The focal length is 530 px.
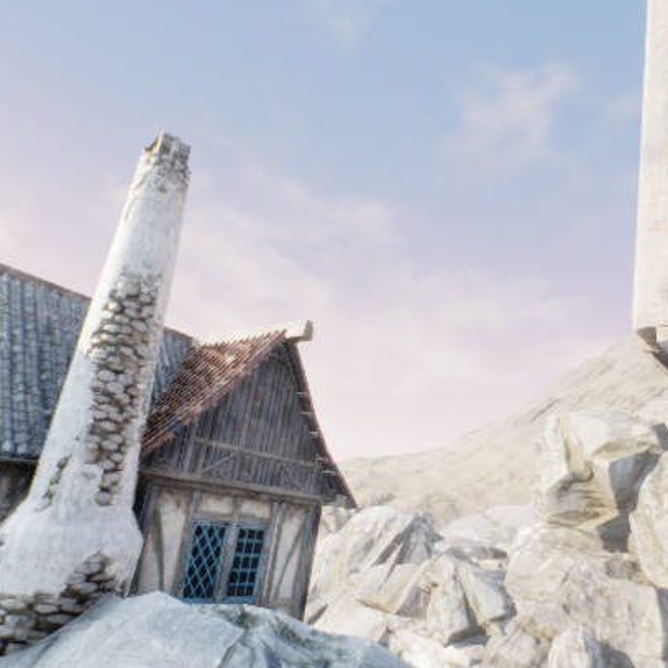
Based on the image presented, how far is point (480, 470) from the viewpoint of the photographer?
222 feet

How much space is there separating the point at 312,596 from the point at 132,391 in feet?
105

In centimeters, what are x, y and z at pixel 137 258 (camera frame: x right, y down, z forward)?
(-274, -99, 787)

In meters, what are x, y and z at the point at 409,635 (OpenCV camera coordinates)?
(4.42, 17.66, 28.36)

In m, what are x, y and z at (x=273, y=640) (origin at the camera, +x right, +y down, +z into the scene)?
(-0.71, 3.62, 5.84)

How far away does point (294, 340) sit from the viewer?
9.70 metres

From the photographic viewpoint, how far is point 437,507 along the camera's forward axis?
54.0 m

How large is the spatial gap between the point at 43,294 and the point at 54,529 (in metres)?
4.74

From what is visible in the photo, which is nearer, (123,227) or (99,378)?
(99,378)

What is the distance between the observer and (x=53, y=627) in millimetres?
6040

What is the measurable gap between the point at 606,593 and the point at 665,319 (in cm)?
3280

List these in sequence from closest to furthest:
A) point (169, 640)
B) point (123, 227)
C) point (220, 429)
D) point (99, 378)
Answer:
point (169, 640) → point (99, 378) → point (123, 227) → point (220, 429)

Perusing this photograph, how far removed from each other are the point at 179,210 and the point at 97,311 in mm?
2000

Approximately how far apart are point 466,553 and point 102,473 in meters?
32.5

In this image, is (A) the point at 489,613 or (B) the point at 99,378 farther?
(A) the point at 489,613

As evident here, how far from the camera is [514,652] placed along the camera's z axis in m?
25.5

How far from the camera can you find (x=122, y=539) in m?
6.82

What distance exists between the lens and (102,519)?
22.2 ft

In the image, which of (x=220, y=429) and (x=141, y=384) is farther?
(x=220, y=429)

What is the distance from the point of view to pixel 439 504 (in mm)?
54735

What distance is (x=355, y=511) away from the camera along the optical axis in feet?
174

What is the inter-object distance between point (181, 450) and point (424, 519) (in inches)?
1279

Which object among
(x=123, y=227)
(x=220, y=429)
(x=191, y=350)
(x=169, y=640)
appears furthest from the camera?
(x=191, y=350)
